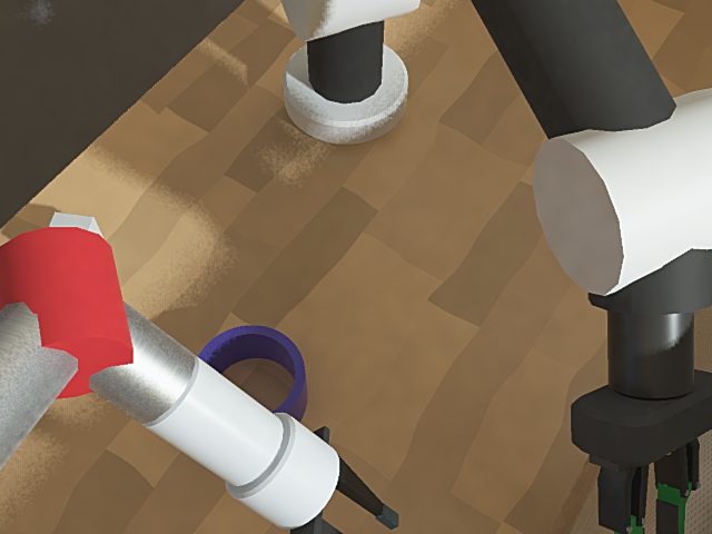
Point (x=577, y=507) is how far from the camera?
About 1592 millimeters
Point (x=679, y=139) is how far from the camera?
About 483 millimeters
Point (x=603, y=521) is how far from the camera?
About 541 millimeters
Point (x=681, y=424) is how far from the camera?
About 521 millimeters
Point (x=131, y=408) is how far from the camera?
About 455 millimeters
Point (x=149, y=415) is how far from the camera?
About 456 millimeters
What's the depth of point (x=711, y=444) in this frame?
About 720 millimeters
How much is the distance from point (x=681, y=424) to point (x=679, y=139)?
About 176 millimeters
